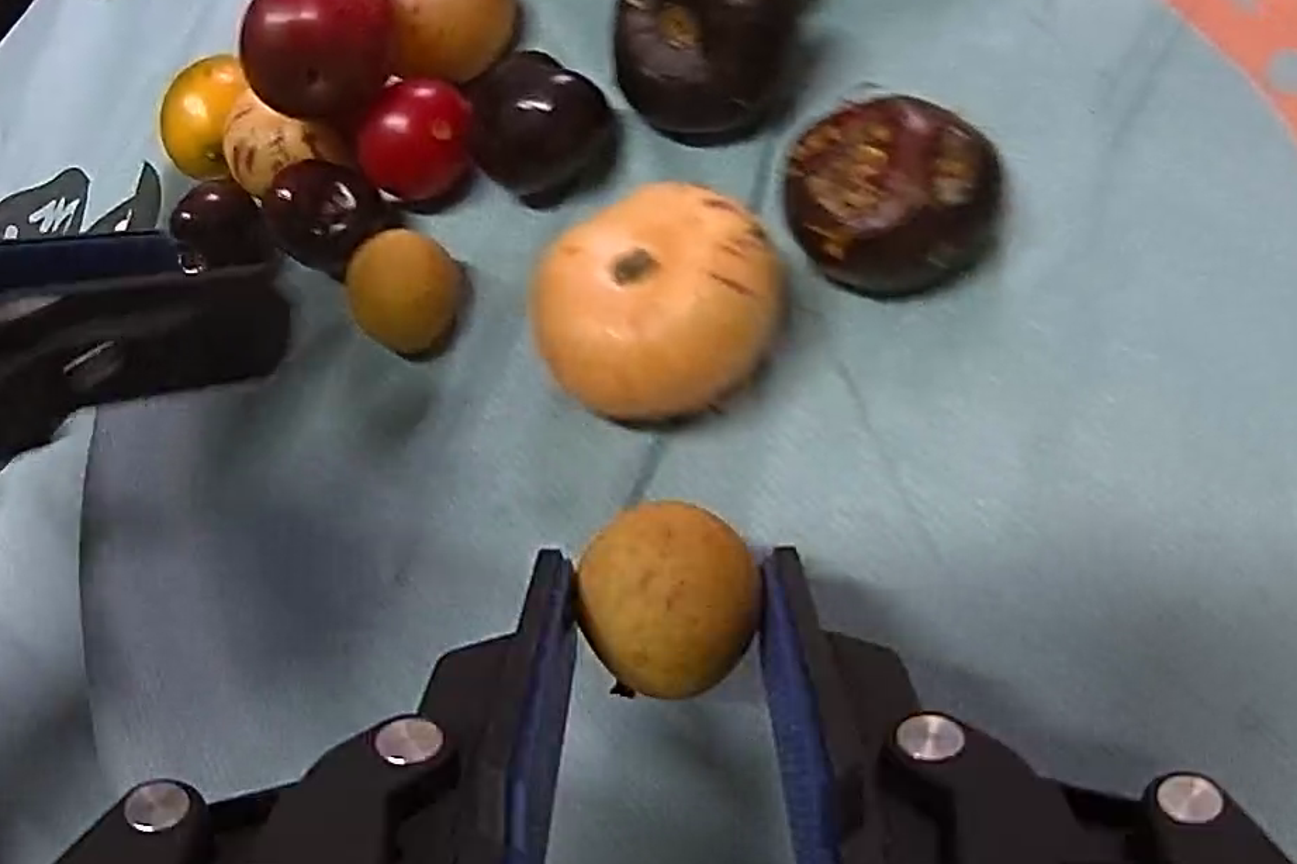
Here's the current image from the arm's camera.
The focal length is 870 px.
Q1. Is the small tan fruit at (668, 607) thinner than 1 centimetre across? Return a boolean.
A1. False

Q2. For moving the small tan fruit at (668, 607) to the large peach-coloured fruit at (660, 301), state the direction in the image: up or down.
A2. up

